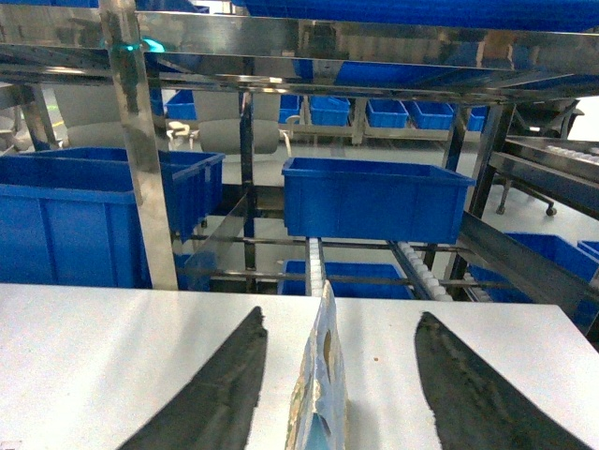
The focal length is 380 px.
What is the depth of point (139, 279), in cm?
62.3
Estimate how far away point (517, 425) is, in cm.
6.4
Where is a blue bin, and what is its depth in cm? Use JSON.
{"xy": [335, 197], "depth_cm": 91.8}
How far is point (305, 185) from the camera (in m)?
0.905
